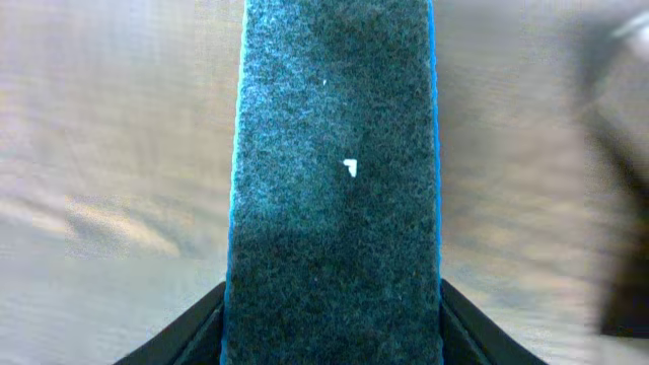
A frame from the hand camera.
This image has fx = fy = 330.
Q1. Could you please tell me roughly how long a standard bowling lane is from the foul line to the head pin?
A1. A standard bowling lane is about 18 metres (60 feet) from the foul line to the head pin.

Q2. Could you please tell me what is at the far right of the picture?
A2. It is a blurry, dark object that is too out of focus to identify.

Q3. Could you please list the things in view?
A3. A felt-faced block with blue edges, black gripper fingers, a blurry brownish surface, a blurry dark object

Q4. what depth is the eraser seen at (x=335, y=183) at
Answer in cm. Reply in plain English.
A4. The camera sees the eraser seen at (x=335, y=183) at a depth of 8.2 cm.

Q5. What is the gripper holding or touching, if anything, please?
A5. A dark teal felt block with blue edges, like an eraser

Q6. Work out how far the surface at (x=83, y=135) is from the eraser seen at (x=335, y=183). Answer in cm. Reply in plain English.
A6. The straight-line distance between the surface at (x=83, y=135) and the eraser seen at (x=335, y=183) is 18.6 cm.

